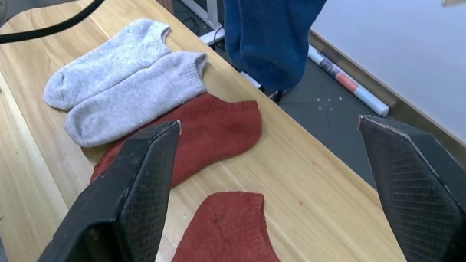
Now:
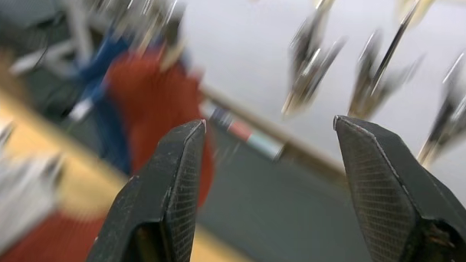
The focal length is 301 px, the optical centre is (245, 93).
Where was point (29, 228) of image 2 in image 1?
[183, 103]
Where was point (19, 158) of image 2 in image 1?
[176, 52]
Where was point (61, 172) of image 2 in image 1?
[205, 69]
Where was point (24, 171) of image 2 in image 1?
[179, 62]
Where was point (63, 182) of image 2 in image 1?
[206, 76]
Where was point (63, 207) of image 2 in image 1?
[207, 94]
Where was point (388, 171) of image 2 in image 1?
on the gripper
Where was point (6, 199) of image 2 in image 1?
[168, 79]
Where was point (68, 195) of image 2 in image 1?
[210, 87]
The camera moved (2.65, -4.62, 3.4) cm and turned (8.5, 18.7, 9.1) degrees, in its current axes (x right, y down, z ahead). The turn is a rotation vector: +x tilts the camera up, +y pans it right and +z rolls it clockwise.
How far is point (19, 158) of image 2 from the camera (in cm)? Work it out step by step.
In image 1: (176, 52)
Lens distortion: small
With the camera's turn undone = (176, 52) rotated by (-8.5, -18.7, -9.1) degrees = (58, 116)
Parallax in y = 116 - 158 = -42 px
Pixels from centre = 116 - 93 = 23 px
Depth = (focal length × move down - pixels from centre × move ahead) / parallax = (301 × (-4.62) - 23 × 3.4) / (-42) = (-1390.62 - 78.2) / (-42) = -1468.82 / (-42) = 35.0 cm
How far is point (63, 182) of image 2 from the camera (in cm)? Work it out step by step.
In image 1: (206, 76)
Lens distortion: small
With the camera's turn undone = (206, 76) rotated by (-8.5, -18.7, -9.1) degrees = (99, 137)
Parallax in y = 137 - 182 = -45 px
Pixels from centre = 137 - 93 = 44 px
Depth = (focal length × move down - pixels from centre × move ahead) / parallax = (301 × (-4.62) - 44 × 3.4) / (-45) = (-1390.62 - 149.6) / (-45) = -1540.22 / (-45) = 34.2 cm
